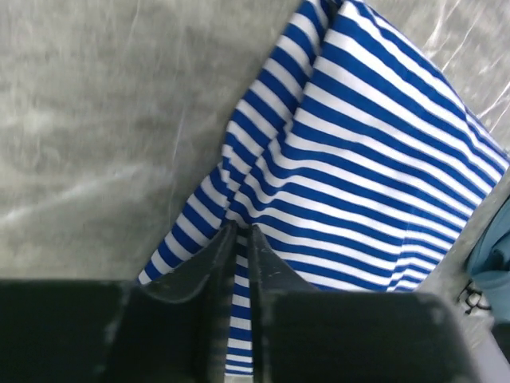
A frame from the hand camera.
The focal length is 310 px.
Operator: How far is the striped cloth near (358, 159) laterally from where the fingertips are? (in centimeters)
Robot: About 5.9 cm right.
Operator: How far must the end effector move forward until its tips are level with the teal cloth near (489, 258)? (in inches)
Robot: The teal cloth near (489, 258): 3.0 in.
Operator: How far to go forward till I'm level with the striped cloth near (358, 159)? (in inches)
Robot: 1.3 in from the fingertips.
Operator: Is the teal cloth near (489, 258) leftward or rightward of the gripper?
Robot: It's right for the teal cloth near (489, 258).
